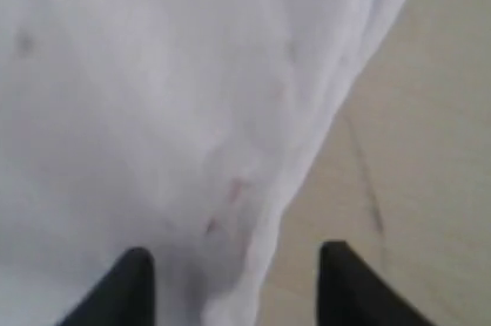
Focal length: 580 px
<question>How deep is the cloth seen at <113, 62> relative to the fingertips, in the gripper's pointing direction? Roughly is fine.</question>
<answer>~0.03 metres.</answer>
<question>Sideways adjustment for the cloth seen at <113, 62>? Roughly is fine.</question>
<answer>0.03 metres to the left.</answer>
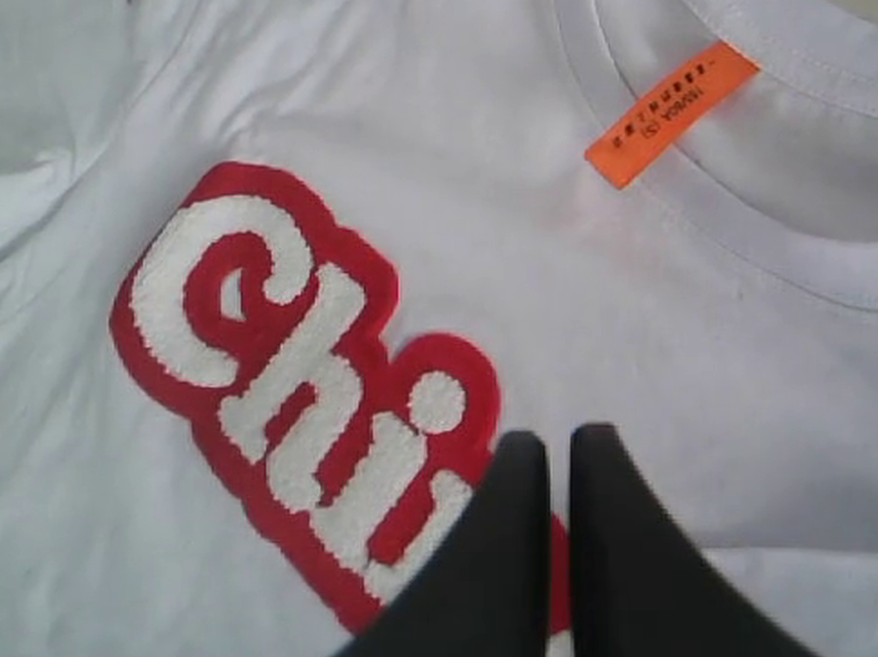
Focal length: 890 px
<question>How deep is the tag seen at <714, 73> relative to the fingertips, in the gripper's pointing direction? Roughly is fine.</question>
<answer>~0.14 metres.</answer>
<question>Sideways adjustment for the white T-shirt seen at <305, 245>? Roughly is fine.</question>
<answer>0.08 metres to the left.</answer>
